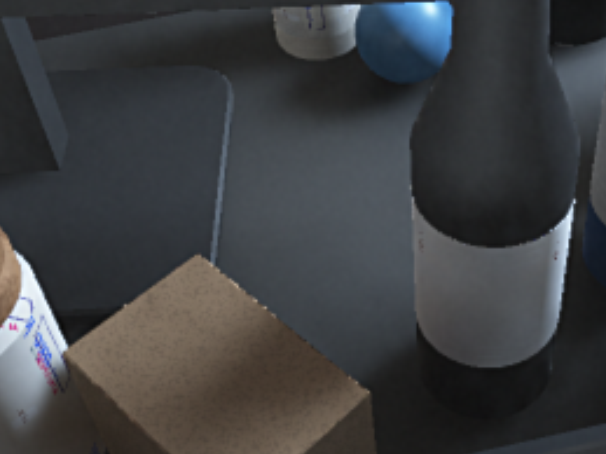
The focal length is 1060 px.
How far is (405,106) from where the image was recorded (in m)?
0.581

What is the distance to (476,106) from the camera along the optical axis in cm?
33.1

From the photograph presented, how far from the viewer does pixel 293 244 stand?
1.720 ft

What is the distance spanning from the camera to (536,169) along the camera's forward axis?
341mm

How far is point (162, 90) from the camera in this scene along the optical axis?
1.945 feet

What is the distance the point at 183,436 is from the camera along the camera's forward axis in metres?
0.365

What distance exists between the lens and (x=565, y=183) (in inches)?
13.81
